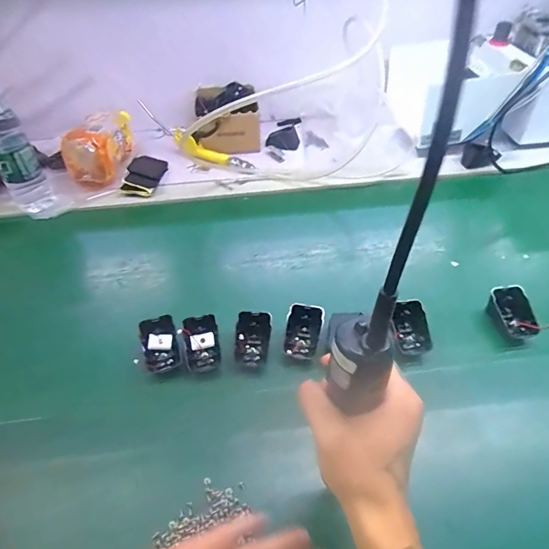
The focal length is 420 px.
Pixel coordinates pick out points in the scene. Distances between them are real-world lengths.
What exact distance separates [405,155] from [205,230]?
0.403 meters

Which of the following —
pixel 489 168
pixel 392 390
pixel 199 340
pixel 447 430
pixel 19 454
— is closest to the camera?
pixel 392 390

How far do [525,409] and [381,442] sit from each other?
1.073 ft

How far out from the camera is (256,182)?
780 millimetres

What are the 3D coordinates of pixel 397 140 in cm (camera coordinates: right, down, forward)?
(23.6, -25.6, 80.2)

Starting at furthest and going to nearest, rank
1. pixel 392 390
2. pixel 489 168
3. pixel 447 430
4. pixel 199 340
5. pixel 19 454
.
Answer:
1. pixel 489 168
2. pixel 19 454
3. pixel 199 340
4. pixel 447 430
5. pixel 392 390

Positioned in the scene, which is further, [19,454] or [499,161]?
[499,161]

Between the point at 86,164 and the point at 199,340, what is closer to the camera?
the point at 199,340

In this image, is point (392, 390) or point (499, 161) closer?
point (392, 390)

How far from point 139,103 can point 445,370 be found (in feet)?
2.510

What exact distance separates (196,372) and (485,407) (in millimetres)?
346

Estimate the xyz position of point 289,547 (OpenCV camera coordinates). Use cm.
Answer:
(1.2, 21.8, 33.0)

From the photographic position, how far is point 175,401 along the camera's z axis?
2.446 ft

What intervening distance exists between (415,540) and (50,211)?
2.399 feet

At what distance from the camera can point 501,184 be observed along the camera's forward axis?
783 mm

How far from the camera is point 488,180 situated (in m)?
0.783

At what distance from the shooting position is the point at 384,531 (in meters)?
0.261

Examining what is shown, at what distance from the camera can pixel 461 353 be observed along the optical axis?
0.530 metres

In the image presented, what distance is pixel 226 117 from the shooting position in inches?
31.03

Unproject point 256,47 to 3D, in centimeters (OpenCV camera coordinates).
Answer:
(-4.1, -51.1, 94.2)

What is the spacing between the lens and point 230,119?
0.787 metres

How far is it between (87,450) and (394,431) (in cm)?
62.5

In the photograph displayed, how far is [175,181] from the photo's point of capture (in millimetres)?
784
